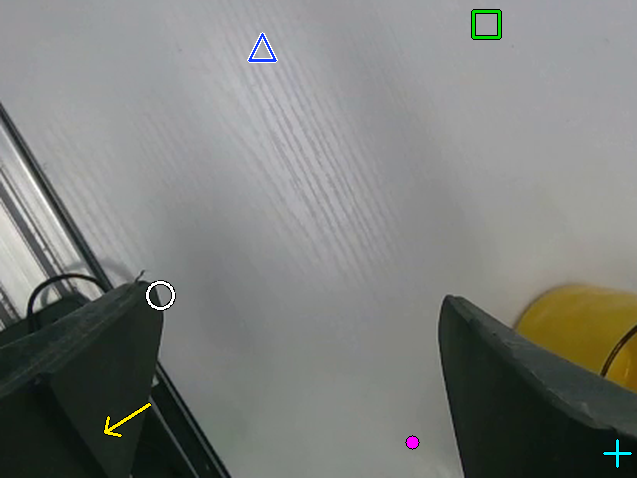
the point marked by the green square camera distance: 32.5cm.
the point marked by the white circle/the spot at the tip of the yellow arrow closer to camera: The spot at the tip of the yellow arrow.
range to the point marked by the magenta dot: 33.8cm.
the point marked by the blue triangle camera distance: 30.4cm.
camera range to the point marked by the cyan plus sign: 6.0cm.
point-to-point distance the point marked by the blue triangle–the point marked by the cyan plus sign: 27.7cm.
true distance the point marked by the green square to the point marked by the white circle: 22.4cm.
